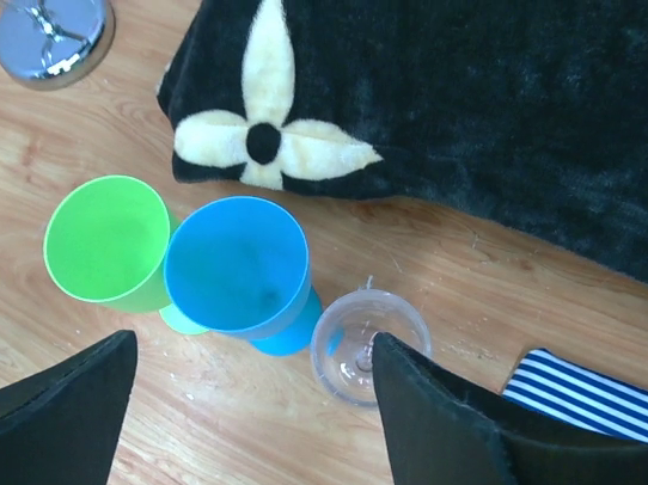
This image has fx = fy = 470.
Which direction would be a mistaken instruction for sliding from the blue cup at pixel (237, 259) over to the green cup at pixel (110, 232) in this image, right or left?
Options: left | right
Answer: right
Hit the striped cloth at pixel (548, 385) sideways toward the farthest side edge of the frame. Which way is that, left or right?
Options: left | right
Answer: left
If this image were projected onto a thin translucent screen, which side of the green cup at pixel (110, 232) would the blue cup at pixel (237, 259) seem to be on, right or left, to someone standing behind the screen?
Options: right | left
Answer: left
